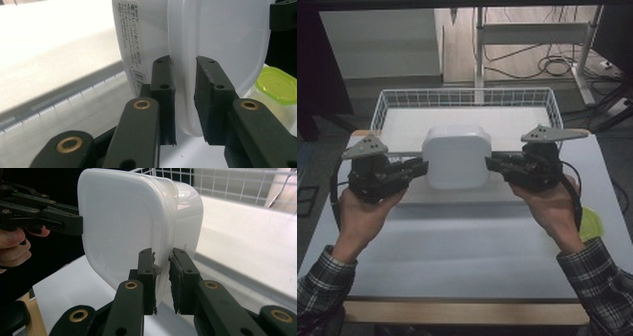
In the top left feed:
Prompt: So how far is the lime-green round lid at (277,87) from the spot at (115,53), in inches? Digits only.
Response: 14.1

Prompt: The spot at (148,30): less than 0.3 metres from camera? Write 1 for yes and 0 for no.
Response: 1

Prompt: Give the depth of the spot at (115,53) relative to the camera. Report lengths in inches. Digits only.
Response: 7.9

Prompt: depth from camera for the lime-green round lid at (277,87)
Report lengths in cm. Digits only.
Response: 40.0

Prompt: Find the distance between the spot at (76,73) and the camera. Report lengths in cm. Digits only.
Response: 17.6

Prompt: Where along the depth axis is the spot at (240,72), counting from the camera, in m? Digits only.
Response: 0.195

